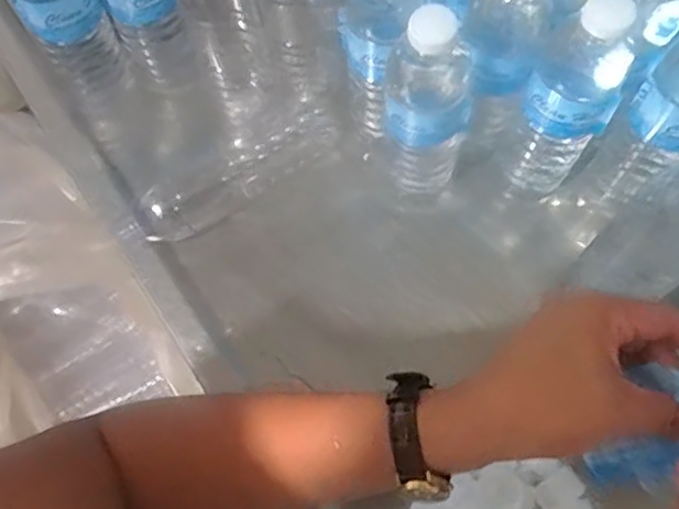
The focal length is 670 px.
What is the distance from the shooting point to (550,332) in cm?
31.7

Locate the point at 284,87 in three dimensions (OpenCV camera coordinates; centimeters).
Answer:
(-5.0, -15.0, 59.7)

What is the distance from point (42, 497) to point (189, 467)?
0.070m

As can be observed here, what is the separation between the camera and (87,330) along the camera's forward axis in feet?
3.414

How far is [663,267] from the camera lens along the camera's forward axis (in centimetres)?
44.6

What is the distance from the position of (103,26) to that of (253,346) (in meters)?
0.303

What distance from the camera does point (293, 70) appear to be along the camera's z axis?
592mm

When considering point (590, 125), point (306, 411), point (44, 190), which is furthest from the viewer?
point (44, 190)

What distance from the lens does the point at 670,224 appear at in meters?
0.419

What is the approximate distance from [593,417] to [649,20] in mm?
303

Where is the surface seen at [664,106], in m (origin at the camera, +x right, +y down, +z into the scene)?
(0.232, -0.106, 0.482)

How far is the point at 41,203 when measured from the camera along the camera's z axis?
1052 mm

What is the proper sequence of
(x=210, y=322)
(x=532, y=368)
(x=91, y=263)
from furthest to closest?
1. (x=91, y=263)
2. (x=210, y=322)
3. (x=532, y=368)

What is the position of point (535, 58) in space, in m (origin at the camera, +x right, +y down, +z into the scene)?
(0.141, -0.142, 0.484)

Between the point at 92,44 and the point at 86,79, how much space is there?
49 mm

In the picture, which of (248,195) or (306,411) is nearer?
(306,411)

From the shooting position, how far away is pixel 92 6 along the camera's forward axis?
1.792ft

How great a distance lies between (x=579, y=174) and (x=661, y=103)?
13.2cm

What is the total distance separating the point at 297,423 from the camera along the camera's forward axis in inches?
13.53

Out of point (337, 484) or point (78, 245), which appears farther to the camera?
point (78, 245)

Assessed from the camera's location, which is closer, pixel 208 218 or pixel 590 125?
pixel 590 125

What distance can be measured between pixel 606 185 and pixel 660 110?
94mm

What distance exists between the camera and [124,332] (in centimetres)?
106.0
